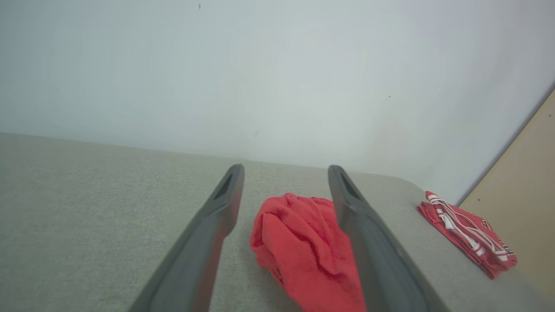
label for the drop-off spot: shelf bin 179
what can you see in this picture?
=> two gripper fingers, a crumpled red cloth, a folded red cloth with white markings, a grey surface, a pale wall and a bit of a tan panel.
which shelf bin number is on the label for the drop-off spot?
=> bin 179
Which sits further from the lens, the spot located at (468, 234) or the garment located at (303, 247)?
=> The spot located at (468, 234) sits farther back.
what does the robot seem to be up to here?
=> it seems to be handling pieces of cloth, maybe picking them up to fold or stack them.
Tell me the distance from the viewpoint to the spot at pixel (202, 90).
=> Somewhere near 49.1 cm.
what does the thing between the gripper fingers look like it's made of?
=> soft fabric
